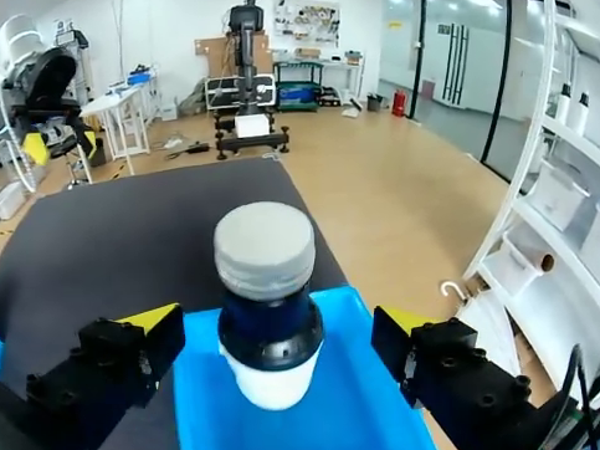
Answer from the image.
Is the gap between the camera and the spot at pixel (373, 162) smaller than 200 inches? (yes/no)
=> Yes
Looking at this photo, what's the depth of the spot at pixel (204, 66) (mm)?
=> 3195 millimeters
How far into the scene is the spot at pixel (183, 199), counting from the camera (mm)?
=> 465 millimeters
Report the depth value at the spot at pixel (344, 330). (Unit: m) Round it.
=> 0.25 meters
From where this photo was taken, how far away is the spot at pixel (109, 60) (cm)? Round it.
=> 254 centimeters
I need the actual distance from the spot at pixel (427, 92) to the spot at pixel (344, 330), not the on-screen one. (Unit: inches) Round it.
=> 160 inches
